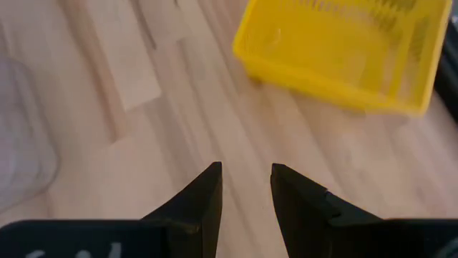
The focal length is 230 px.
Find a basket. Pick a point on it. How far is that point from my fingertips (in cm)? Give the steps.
Where the fingertips would meet: at (250, 170), depth: about 10.9 cm
Basket: at (347, 50), depth: about 23.9 cm
Forward = object depth - fingertip depth = 23.9 - 10.9 = 13.0 cm
Right of the fingertips: about 11.4 cm
Down from the fingertips: about -10.1 cm
Distance = sqrt(forward^2 + right^2 + down^2) = sqrt(13.0^2 + 11.4^2 + (-10.1)^2) = 20.0 cm
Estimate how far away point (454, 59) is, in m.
0.221
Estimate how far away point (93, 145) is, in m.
0.227
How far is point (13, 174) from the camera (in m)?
0.224
